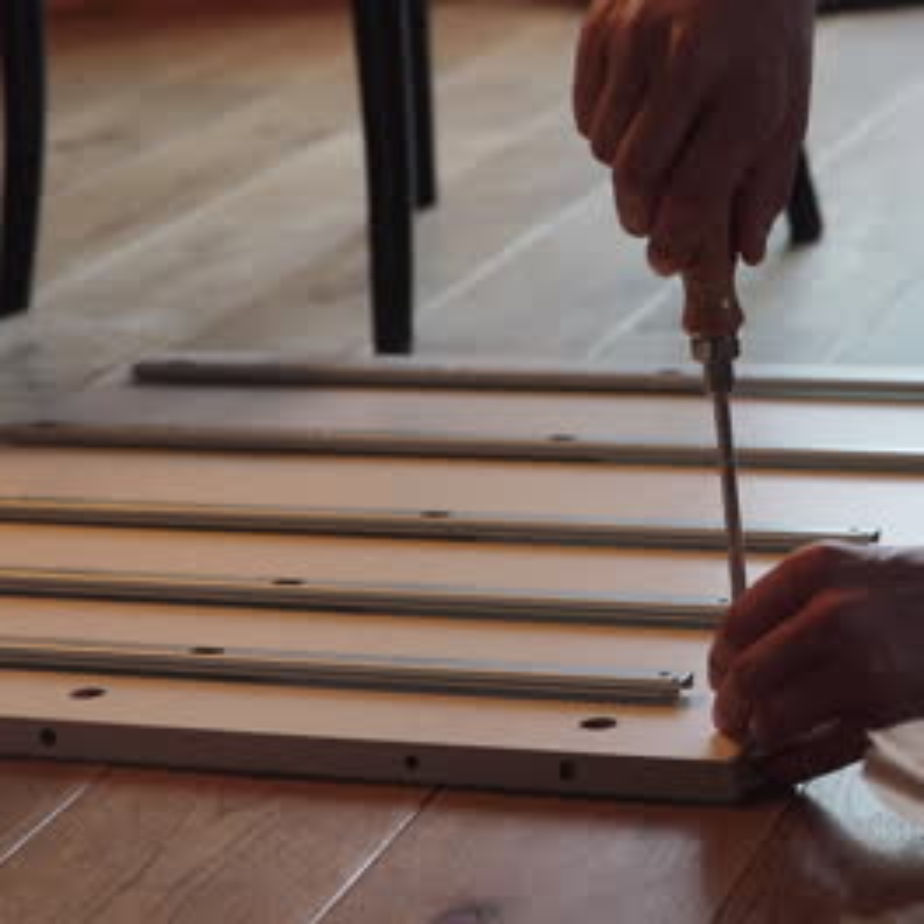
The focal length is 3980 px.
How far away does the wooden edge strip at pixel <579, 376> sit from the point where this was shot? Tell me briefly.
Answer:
The depth is 2.37 m.
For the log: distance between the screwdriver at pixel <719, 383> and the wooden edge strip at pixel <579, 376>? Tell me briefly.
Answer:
Roughly 0.53 m.
